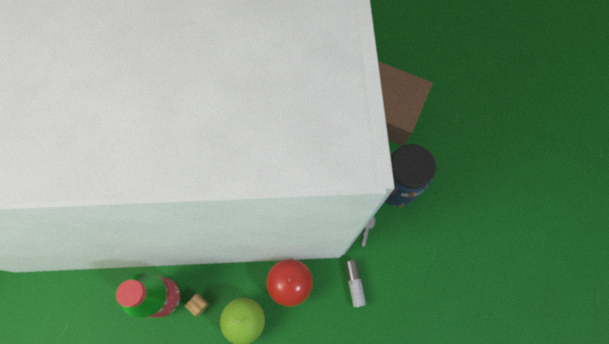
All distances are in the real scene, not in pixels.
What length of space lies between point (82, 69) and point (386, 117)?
440 millimetres

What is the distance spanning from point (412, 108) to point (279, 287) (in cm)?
34.8

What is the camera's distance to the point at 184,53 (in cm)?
32.9

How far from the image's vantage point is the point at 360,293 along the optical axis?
0.57 m

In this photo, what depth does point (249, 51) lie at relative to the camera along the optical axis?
1.085 ft

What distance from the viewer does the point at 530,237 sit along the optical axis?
625 mm

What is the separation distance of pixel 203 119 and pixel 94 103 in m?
0.09

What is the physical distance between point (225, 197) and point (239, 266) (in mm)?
342

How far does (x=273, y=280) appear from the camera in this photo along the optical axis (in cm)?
54.5

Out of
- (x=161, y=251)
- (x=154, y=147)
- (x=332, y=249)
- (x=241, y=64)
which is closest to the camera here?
(x=154, y=147)

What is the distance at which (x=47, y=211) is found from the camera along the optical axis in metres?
0.29

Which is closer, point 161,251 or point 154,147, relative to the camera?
point 154,147

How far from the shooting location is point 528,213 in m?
0.64

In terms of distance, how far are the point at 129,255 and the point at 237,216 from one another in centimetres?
24.2

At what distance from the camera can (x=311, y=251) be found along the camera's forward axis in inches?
21.36

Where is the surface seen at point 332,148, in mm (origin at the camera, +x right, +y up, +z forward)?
(21, 18, 302)

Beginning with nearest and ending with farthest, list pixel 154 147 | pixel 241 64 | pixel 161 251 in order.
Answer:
pixel 154 147, pixel 241 64, pixel 161 251

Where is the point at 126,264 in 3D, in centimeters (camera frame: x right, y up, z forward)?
(-25.8, -13.5, 57.5)

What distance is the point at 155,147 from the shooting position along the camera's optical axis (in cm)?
30.0

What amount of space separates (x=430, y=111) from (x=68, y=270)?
2.098 feet

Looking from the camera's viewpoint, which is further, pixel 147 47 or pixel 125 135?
pixel 147 47

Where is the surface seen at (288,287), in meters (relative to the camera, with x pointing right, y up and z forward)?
(-0.022, -0.157, 0.536)

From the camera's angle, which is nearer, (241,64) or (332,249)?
(241,64)
